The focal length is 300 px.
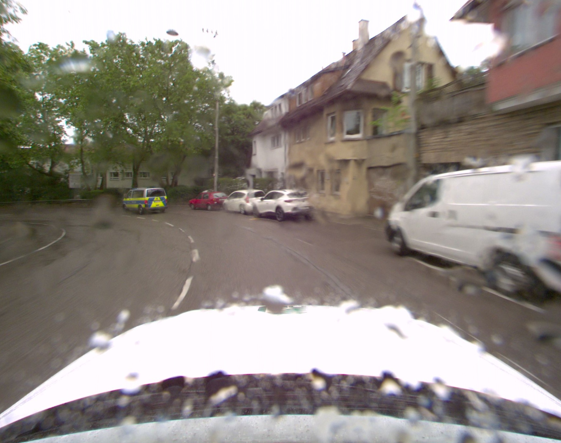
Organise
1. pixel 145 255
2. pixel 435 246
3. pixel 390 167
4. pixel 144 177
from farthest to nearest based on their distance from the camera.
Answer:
pixel 144 177 > pixel 390 167 > pixel 145 255 > pixel 435 246

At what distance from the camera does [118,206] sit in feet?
101

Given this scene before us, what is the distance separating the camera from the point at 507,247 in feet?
14.1

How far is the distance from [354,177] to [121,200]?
1062 inches

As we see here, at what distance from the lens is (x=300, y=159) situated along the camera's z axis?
64.9 ft

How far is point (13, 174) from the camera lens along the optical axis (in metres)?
35.4

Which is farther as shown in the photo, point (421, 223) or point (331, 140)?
point (331, 140)

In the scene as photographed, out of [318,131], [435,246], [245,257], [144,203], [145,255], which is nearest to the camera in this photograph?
[435,246]

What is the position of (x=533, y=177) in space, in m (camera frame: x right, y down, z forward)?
(3.22, -0.57, 3.76)

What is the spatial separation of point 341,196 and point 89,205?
98.9 ft

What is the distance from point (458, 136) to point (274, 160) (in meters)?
16.3

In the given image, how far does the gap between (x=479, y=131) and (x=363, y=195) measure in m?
6.15

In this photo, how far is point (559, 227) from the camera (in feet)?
11.6

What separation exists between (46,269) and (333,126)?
13.5 m

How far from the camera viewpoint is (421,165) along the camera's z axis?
10.4m

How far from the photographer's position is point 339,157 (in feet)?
47.8

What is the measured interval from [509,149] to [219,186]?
958 inches

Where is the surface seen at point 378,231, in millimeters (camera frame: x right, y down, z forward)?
(3295, 302, 10117)

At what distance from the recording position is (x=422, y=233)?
19.4 feet

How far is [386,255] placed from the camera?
6.83 meters

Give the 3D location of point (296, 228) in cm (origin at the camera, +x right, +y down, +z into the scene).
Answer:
(64, 23, 1186)

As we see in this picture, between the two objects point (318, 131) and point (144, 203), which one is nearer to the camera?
point (318, 131)

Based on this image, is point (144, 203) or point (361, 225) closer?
point (361, 225)
